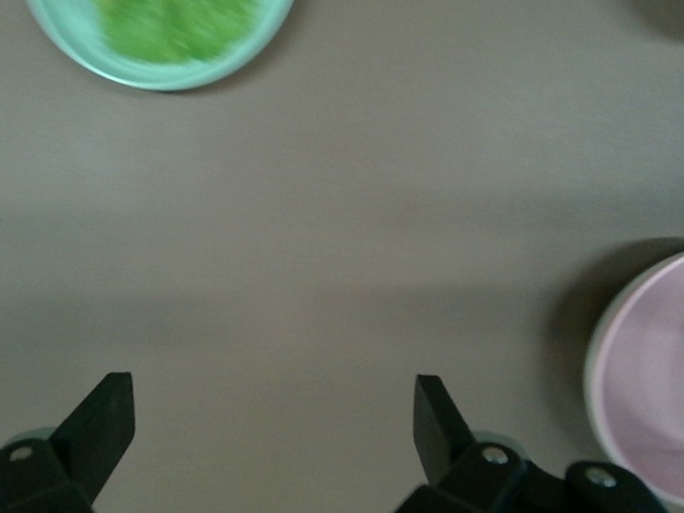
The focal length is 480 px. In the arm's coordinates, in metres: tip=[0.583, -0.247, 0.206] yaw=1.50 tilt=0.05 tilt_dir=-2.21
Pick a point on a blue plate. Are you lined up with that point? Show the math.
Blue plate: pixel (62, 8)
Spot straight below the gripper: (303, 285)
Offset right in the picture ≈ -0.171 m
Offset up in the picture ≈ 0.212 m
Picture right, in the arm's axes = (cos(yaw), sin(yaw)) = (cos(1.50), sin(1.50)) = (0.071, 0.997)
Picture up, in the arm's axes = (-sin(yaw), cos(yaw)) = (-0.997, 0.071)
Move = offset right × picture right + offset up × picture up = -0.171 × (0.071, 0.997) + 0.212 × (-0.997, 0.071) = (-0.224, -0.155) m
Goal = tip + move = (0.583, -0.247) + (-0.224, -0.155) = (0.359, -0.402) m
Distance to move = √((-0.224)² + (-0.155)²) = 0.272 m
Lined up (within 0.02 m)? 0.272 ≥ 0.02, so no
